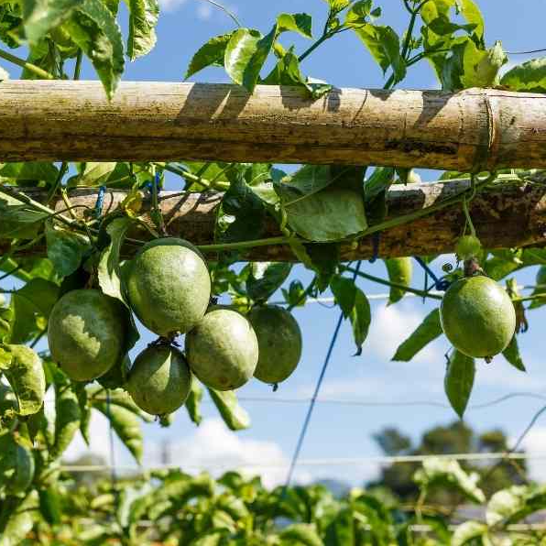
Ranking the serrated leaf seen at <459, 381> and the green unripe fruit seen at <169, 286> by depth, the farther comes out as the serrated leaf.
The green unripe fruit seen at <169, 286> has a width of 5.6 centimetres.
